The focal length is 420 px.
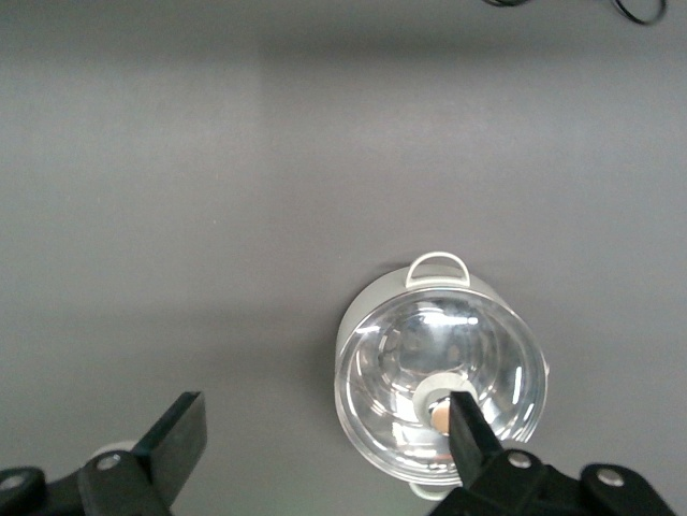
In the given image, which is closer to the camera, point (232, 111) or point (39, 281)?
point (232, 111)

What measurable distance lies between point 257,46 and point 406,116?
0.704 feet

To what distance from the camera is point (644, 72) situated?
0.530m

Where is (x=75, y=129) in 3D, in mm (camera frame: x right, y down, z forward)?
(-369, -177, 561)

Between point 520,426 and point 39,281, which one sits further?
point 39,281

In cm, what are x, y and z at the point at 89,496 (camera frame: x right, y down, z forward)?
(-5.9, 5.4, 9.4)

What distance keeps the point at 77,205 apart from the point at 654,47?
795 mm

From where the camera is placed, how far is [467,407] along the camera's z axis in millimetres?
134

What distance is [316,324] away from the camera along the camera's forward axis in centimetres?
59.9

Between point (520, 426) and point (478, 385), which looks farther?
point (478, 385)

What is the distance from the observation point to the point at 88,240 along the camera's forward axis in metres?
0.586

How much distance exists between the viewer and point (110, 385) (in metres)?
0.624

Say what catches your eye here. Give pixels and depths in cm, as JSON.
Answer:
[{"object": "pot", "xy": [439, 376], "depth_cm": 42.7}]

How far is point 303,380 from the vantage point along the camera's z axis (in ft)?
2.016

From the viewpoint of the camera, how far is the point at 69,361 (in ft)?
2.030

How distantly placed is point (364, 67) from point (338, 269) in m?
0.270

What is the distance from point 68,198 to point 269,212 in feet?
0.937

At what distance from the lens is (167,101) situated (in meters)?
0.551
